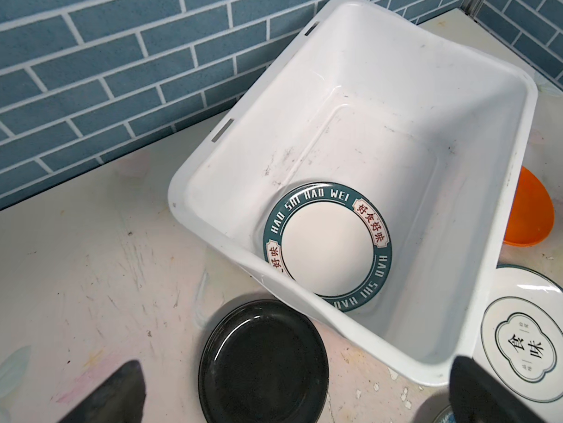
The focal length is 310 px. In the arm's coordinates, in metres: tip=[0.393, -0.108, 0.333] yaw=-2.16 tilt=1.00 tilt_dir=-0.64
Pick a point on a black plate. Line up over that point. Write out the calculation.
Black plate: pixel (265, 361)
Spot straight below the gripper: (273, 385)
Error right in the picture ≈ -0.010 m
Error up in the picture ≈ 0.024 m
Picture right, in the arm's axes = (cos(yaw), sin(yaw)) = (cos(-2.16), sin(-2.16)) = (-0.556, -0.831)
Picture up, in the arm's axes = (-sin(yaw), cos(yaw)) = (0.831, -0.556)
Move = error right × picture right + error up × picture up = -0.010 × (-0.556, -0.831) + 0.024 × (0.831, -0.556) = (0.026, -0.005) m
Target = tip + move = (0.393, -0.108) + (0.026, -0.005) = (0.419, -0.113) m
Distance to move = √(0.026² + (-0.005)²) = 0.026 m
Lined up to begin with (within 0.02 m)? 0.026 ≥ 0.02, so no
